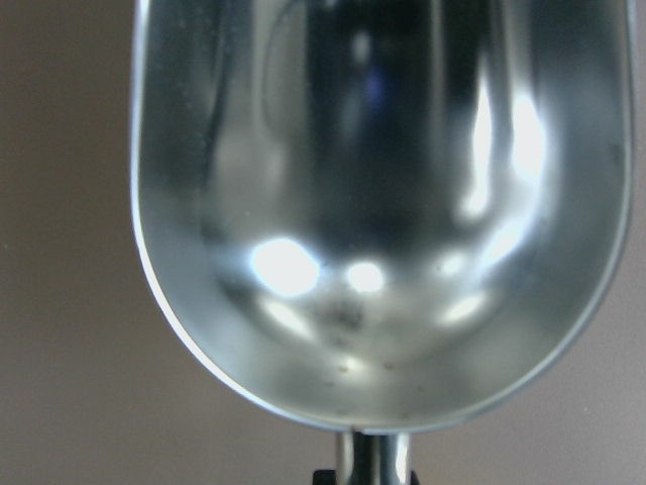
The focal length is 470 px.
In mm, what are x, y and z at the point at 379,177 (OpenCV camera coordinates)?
(14, -17, 122)

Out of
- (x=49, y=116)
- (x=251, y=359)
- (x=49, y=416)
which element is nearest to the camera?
(x=251, y=359)

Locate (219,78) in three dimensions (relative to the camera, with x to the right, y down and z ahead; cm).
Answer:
(-2.7, -4.1, 11.8)

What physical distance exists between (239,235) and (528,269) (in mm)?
73

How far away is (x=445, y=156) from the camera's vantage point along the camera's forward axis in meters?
0.124

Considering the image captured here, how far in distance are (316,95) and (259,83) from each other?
1.5 centimetres

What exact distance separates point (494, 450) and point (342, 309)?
141 mm

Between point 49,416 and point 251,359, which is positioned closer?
point 251,359

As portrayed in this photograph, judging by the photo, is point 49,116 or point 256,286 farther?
point 49,116

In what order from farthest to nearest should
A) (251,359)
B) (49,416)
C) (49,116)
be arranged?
(49,416) > (49,116) > (251,359)

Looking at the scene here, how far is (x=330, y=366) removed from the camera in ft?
0.371

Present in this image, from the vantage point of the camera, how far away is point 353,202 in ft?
0.396

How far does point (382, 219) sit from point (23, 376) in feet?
0.558

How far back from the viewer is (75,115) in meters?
0.155

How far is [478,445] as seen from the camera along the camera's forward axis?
210 millimetres

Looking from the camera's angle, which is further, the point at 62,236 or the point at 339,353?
the point at 62,236

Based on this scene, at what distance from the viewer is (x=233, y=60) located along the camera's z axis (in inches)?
4.67

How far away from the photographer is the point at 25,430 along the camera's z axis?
0.205 metres

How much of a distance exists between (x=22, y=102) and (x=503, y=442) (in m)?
0.232

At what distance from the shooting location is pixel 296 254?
0.117 meters

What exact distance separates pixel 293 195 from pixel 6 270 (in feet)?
0.419

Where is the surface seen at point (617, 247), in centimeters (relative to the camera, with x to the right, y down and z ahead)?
(7.2, 0.1, 11.4)

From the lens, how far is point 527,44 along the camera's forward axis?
11.9 cm
